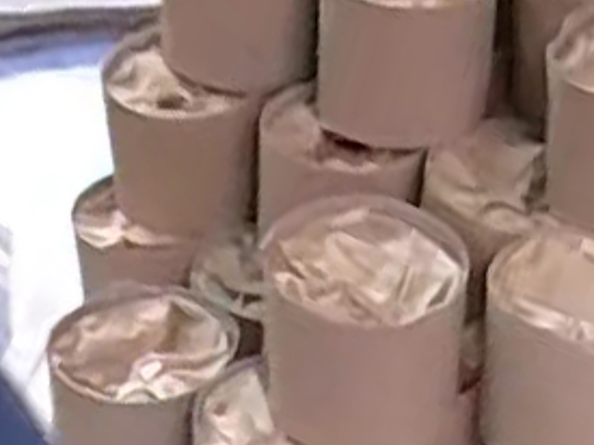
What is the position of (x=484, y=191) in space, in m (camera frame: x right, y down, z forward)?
(0.095, -0.016, 0.697)

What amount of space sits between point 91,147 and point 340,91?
1.413 ft

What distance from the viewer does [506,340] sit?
61.5 cm

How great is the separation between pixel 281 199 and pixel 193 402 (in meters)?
0.109

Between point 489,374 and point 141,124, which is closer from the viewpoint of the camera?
point 489,374

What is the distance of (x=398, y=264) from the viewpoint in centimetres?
64.1

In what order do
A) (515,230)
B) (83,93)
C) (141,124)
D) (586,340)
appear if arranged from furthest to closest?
(83,93) > (141,124) > (515,230) > (586,340)

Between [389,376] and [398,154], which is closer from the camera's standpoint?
[389,376]

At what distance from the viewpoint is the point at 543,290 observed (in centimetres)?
63.7

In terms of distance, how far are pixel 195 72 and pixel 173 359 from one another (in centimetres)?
16.5

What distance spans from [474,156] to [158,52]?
195 millimetres

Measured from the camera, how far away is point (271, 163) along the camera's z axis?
2.334 feet

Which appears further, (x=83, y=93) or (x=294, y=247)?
(x=83, y=93)

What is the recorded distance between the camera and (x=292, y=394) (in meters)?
0.634

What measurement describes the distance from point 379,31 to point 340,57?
32mm

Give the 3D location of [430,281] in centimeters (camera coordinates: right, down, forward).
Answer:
(6.2, 2.7, 63.4)

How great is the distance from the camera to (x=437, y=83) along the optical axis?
720mm

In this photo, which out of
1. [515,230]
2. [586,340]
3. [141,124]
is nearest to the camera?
[586,340]

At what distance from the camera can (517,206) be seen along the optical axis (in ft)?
2.281

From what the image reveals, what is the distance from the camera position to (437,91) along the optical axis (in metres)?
0.716

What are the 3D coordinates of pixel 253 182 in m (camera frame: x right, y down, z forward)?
(-0.023, -0.021, 0.737)

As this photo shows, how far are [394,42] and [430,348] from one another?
0.171 meters

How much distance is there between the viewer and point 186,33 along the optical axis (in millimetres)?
768
